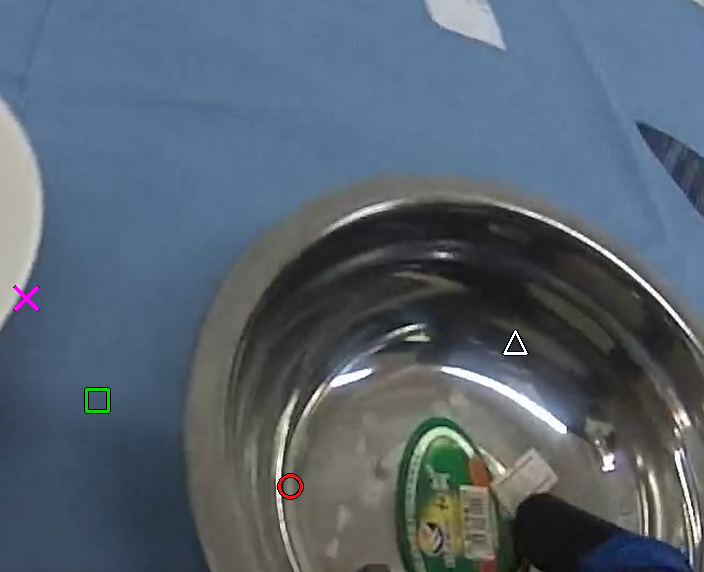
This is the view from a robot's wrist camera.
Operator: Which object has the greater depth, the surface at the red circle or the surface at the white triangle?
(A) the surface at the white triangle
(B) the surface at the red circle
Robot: A
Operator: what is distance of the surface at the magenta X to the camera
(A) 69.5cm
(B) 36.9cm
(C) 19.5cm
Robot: C
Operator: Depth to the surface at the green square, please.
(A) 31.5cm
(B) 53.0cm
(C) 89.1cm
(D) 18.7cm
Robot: D
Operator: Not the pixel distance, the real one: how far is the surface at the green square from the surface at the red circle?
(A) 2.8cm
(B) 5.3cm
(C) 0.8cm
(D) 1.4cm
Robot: B
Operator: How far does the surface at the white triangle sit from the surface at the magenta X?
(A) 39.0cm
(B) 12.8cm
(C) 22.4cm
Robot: B
